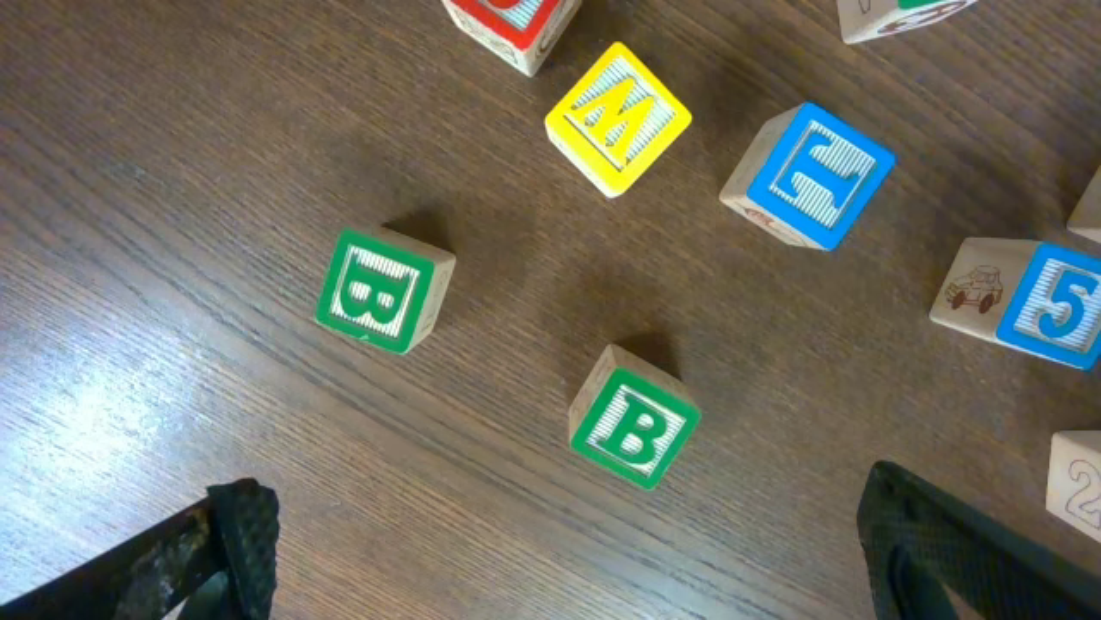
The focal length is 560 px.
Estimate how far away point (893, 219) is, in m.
0.184
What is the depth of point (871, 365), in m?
0.192
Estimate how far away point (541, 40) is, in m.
0.157
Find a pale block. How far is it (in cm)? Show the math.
Pixel: (1076, 445)
Edge pixels: (1073, 431), (1073, 526)
Span in pixels = 526 - 431 = 95 px
Actual span: about 3.2 cm
Depth = focal length * actual span / span in pixels = 560 * 3.2 / 95 = 18.9 cm
